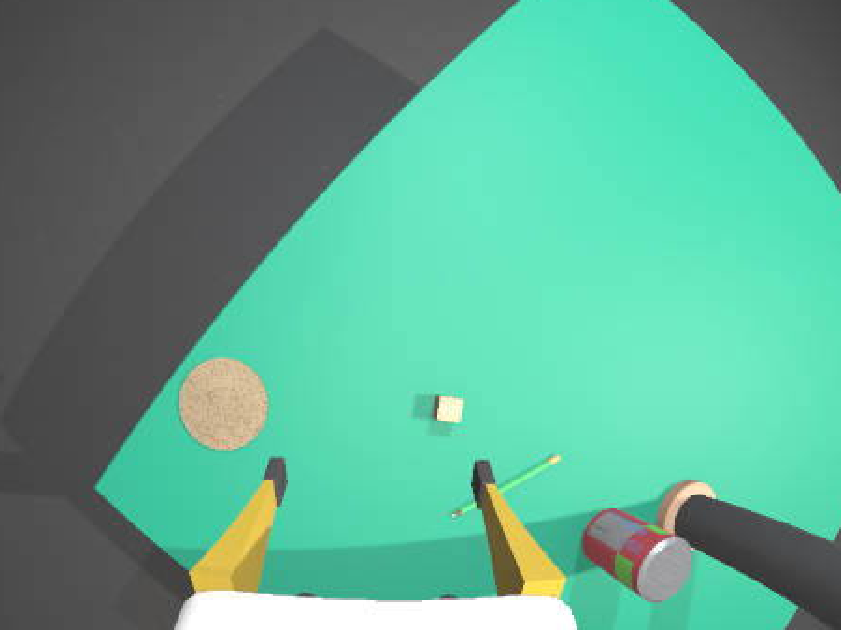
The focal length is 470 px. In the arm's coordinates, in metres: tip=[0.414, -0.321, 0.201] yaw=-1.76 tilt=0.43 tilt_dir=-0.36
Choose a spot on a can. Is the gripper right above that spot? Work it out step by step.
Can: pixel (638, 554)
Where the gripper would land: (357, 414)
Gap right in the picture ≈ 0.249 m
Gap up in the picture ≈ -0.125 m
Picture right, in the arm's axes = (cos(yaw), sin(yaw)) = (cos(-1.76), sin(-1.76)) = (-0.188, -0.982)
Picture up, in the arm's axes = (-sin(yaw), cos(yaw)) = (0.982, -0.188)
Move = gap right × picture right + gap up × picture up = 0.249 × (-0.188, -0.982) + (-0.125) × (0.982, -0.188) = (-0.170, -0.221) m
New position = tip + move = (0.414, -0.321) + (-0.170, -0.221) = (0.244, -0.542) m
Distance to move = √((-0.170)² + (-0.221)²) = 0.279 m
Lined up (within 0.02 m)? 0.279 ≥ 0.02, so no
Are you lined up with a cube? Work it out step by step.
Cube: pixel (447, 408)
Where the gripper would land: (357, 414)
Gap right in the picture ≈ 0.082 m
Gap up in the picture ≈ 0.008 m
Picture right, in the arm's axes = (cos(yaw), sin(yaw)) = (cos(-1.76), sin(-1.76)) = (-0.188, -0.982)
Picture up, in the arm's axes = (-sin(yaw), cos(yaw)) = (0.982, -0.188)
Move = gap right × picture right + gap up × picture up = 0.082 × (-0.188, -0.982) + 0.008 × (0.982, -0.188) = (-0.008, -0.082) m
New position = tip + move = (0.414, -0.321) + (-0.008, -0.082) = (0.406, -0.403) m
Distance to move = √((-0.008)² + (-0.082)²) = 0.082 m
Lined up (within 0.02 m)? 0.082 ≥ 0.02, so no
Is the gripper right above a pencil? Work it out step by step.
Pencil: pixel (514, 483)
Where the gripper would land: (357, 414)
Gap right in the picture ≈ 0.158 m
Gap up in the picture ≈ -0.071 m
Picture right, in the arm's axes = (cos(yaw), sin(yaw)) = (cos(-1.76), sin(-1.76)) = (-0.188, -0.982)
Picture up, in the arm's axes = (-sin(yaw), cos(yaw)) = (0.982, -0.188)
Move = gap right × picture right + gap up × picture up = 0.158 × (-0.188, -0.982) + (-0.071) × (0.982, -0.188) = (-0.099, -0.142) m
New position = tip + move = (0.414, -0.321) + (-0.099, -0.142) = (0.315, -0.463) m
Distance to move = √((-0.099)² + (-0.142)²) = 0.173 m
Lined up (within 0.02 m)? 0.173 ≥ 0.02, so no
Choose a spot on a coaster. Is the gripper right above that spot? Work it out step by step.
Coaster: pixel (223, 404)
Where the gripper would land: (357, 414)
Gap right in the picture ≈ -0.131 m
Gap up in the picture ≈ 0.007 m
Picture right, in the arm's axes = (cos(yaw), sin(yaw)) = (cos(-1.76), sin(-1.76)) = (-0.188, -0.982)
Picture up, in the arm's axes = (-sin(yaw), cos(yaw)) = (0.982, -0.188)
Move = gap right × picture right + gap up × picture up = -0.131 × (-0.188, -0.982) + 0.007 × (0.982, -0.188) = (0.032, 0.127) m
New position = tip + move = (0.414, -0.321) + (0.032, 0.127) = (0.446, -0.194) m
Distance to move = √(0.032² + 0.127²) = 0.131 m
Lined up (within 0.02 m)? 0.131 ≥ 0.02, so no
